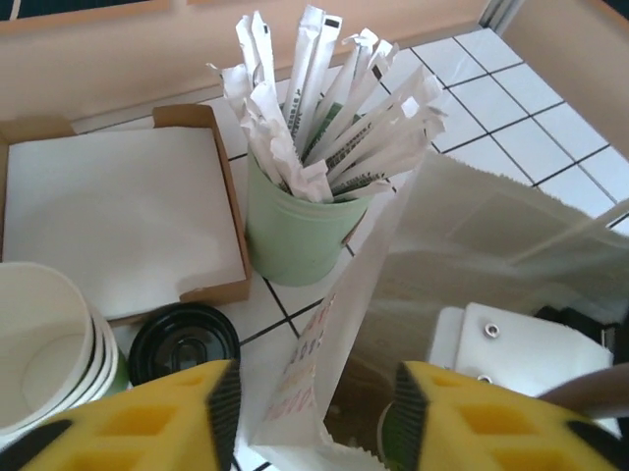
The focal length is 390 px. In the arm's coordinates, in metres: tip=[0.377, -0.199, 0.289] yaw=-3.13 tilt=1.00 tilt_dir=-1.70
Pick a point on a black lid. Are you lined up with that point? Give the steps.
Black lid: pixel (193, 334)
Going straight down, the gripper lands at: (249, 438)
Error right in the picture ≈ -0.057 m
Error up in the picture ≈ 0.081 m
Picture right, in the arm's axes = (cos(yaw), sin(yaw)) = (cos(-3.13), sin(-3.13)) = (-1.000, -0.012)
Picture up, in the arm's axes = (-sin(yaw), cos(yaw)) = (0.012, -1.000)
Move = error right * picture right + error up * picture up = -0.057 * (-1.000, -0.012) + 0.081 * (0.012, -1.000) = (0.058, -0.080) m
Goal = tip + move = (0.377, -0.199) + (0.058, -0.080) = (0.435, -0.279) m
Distance to move = sqrt(0.058^2 + (-0.080)^2) = 0.099 m
Lined up (within 0.02 m)? 0.099 >= 0.02, so no
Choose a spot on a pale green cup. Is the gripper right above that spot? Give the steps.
Pale green cup: pixel (296, 235)
Going straight down, the gripper lands at: (249, 438)
Error right in the picture ≈ 0.020 m
Error up in the picture ≈ 0.139 m
Picture right, in the arm's axes = (cos(yaw), sin(yaw)) = (cos(-3.13), sin(-3.13)) = (-1.000, -0.012)
Picture up, in the arm's axes = (-sin(yaw), cos(yaw)) = (0.012, -1.000)
Move = error right * picture right + error up * picture up = 0.020 * (-1.000, -0.012) + 0.139 * (0.012, -1.000) = (-0.018, -0.139) m
Goal = tip + move = (0.377, -0.199) + (-0.018, -0.139) = (0.359, -0.338) m
Distance to move = sqrt((-0.018)^2 + (-0.139)^2) = 0.140 m
Lined up (within 0.02 m)? 0.140 >= 0.02, so no
